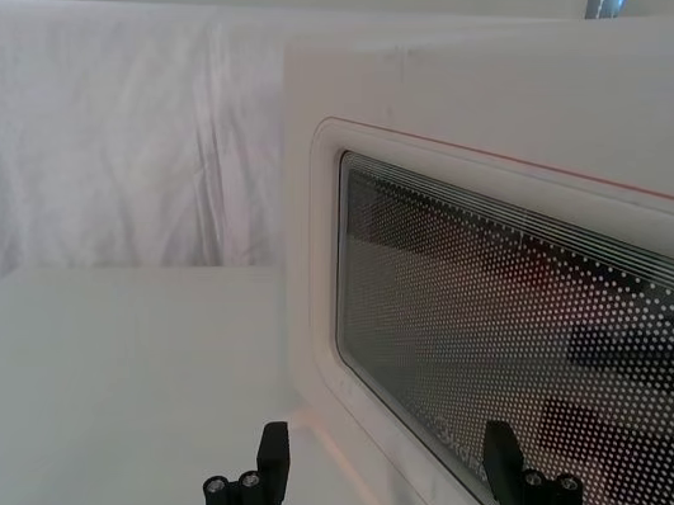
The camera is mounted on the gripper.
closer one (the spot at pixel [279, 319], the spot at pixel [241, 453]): the spot at pixel [241, 453]
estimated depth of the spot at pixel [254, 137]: 65.8 cm
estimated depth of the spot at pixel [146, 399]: 39.6 cm
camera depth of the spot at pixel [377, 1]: 85.4 cm
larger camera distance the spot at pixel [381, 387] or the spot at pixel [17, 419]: the spot at pixel [17, 419]
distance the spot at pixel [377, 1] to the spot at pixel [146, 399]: 74.0 cm
